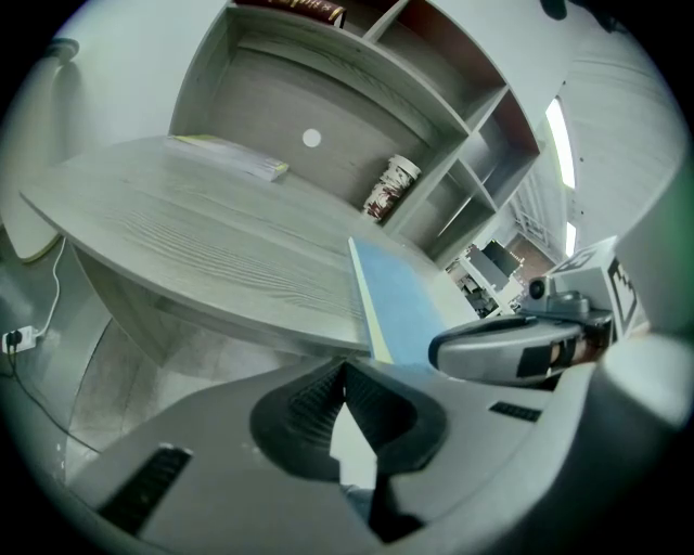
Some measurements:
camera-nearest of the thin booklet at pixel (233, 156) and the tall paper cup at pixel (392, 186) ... The thin booklet
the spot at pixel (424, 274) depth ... 14.4 inches
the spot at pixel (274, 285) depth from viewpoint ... 4.8 inches
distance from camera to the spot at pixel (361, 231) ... 13.1 inches
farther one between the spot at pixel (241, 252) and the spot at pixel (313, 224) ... The spot at pixel (313, 224)
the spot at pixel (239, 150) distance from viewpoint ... 11.1 inches
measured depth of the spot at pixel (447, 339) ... 3.6 inches
